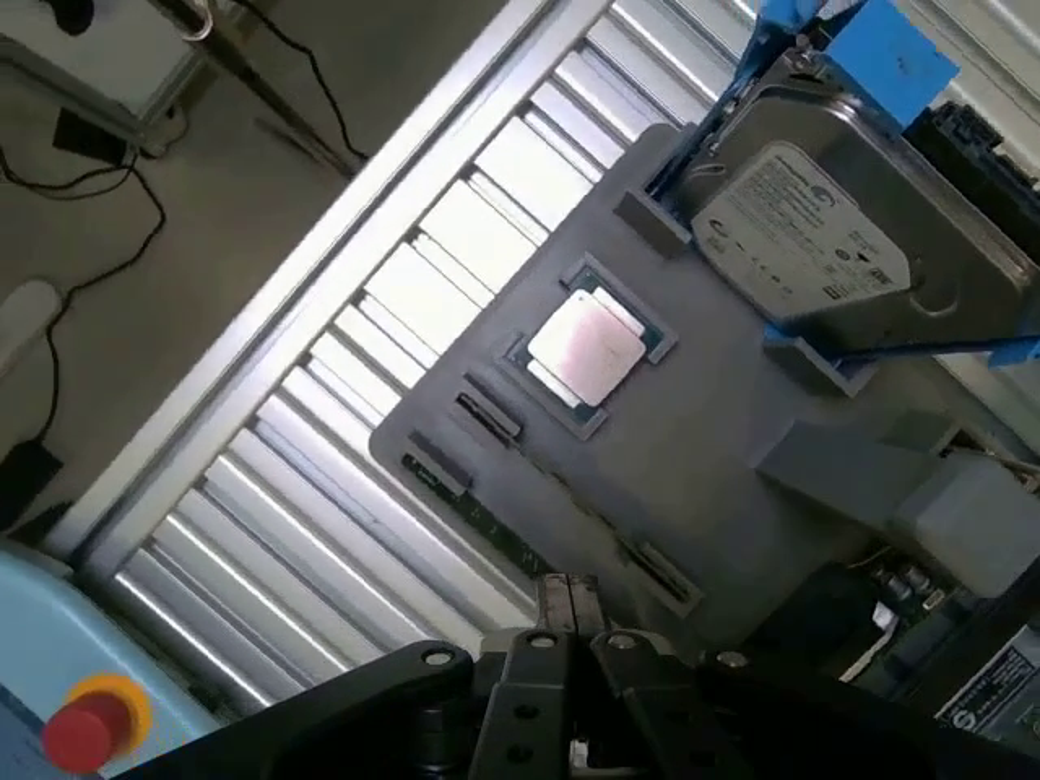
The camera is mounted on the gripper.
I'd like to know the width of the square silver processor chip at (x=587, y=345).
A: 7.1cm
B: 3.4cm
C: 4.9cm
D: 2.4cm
C
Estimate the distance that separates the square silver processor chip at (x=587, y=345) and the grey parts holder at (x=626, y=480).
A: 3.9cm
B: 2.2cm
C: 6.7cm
C
